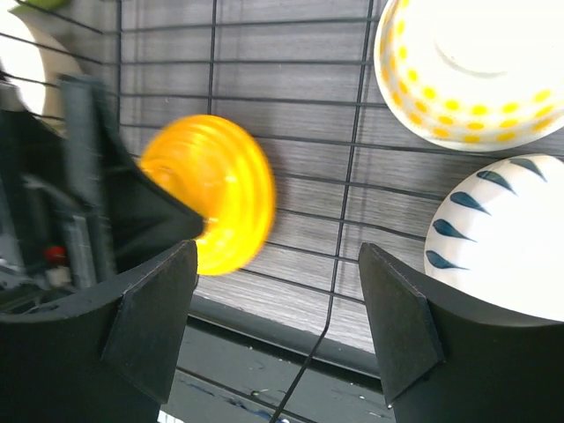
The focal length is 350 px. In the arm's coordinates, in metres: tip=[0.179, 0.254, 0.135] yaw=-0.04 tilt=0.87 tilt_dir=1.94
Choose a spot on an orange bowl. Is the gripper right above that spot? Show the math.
Orange bowl: at (216, 189)
Spot straight below the gripper: (342, 224)
Offset right in the picture: about -0.070 m
Offset up in the picture: about 0.025 m
Picture right, in the arm's axes = (cos(yaw), sin(yaw)) = (cos(-0.04), sin(-0.04)) = (0.999, -0.040)
Picture up, in the arm's axes = (-sin(yaw), cos(yaw)) = (0.040, 0.999)
Move = offset right * picture right + offset up * picture up = -0.070 * (0.999, -0.040) + 0.025 * (0.040, 0.999) = (-0.069, 0.028) m
New position = tip + move = (0.179, 0.254) + (-0.069, 0.028) = (0.110, 0.282) m
Distance to move = sqrt((-0.069)^2 + 0.028^2) = 0.074 m
Lined up (within 0.02 m)? 0.074 >= 0.02, so no
